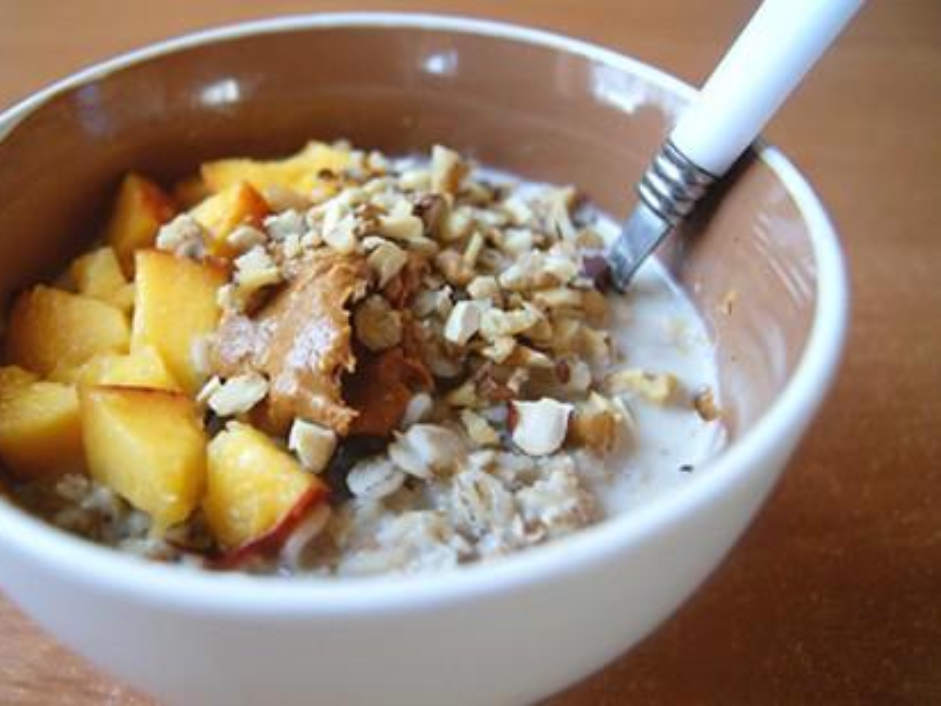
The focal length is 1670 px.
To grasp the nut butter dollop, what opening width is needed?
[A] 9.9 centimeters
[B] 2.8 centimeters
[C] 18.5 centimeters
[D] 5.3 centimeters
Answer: [B] 2.8 centimeters
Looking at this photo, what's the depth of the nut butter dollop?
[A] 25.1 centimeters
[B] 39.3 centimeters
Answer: [A] 25.1 centimeters
